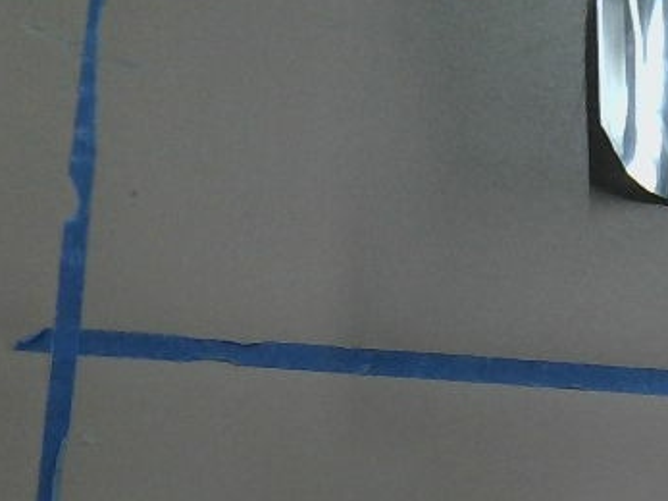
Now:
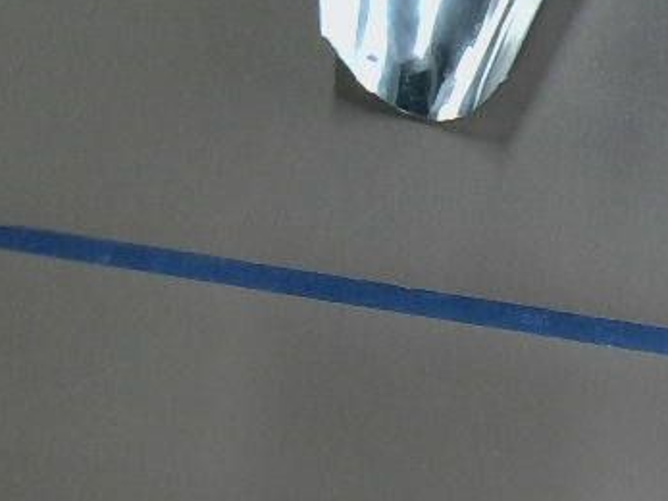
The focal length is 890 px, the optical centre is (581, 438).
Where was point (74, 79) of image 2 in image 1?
[319, 191]
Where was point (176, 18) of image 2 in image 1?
[422, 123]
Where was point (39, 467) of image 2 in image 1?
out of view
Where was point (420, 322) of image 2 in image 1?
out of view
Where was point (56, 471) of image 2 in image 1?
out of view
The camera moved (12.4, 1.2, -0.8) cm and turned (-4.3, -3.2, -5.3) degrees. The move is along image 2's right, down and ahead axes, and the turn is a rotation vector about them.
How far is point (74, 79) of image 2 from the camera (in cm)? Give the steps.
Same point in image 1: (319, 191)
Lens distortion: small
Without the rotation = (319, 191) rotated by (4.3, 3.2, 5.3) degrees = (393, 100)
Disparity in x = 393 − 74 = 319 px
Pixels from centre = 393 − 581 = -188 px
Depth = (focal length × move right − pixels from centre × move ahead) / disparity = (890 × 12.4 − (-188) × (-0.8)) / 319 = (11036 − 150.4) / 319 = 10885.6 / 319 = 34.1 cm
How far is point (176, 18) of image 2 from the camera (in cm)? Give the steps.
Same point in image 1: (422, 123)
Lens distortion: small
Without the rotation = (422, 123) rotated by (4.3, 3.2, 5.3) degrees = (502, 37)
Disparity in x = 502 − 176 = 326 px
Pixels from centre = 502 − 581 = -79 px
Depth = (focal length × move right − pixels from centre × move ahead) / disparity = (890 × 12.4 − (-79) × (-0.8)) / 326 = (11036 − 63.2) / 326 = 10972.8 / 326 = 33.7 cm
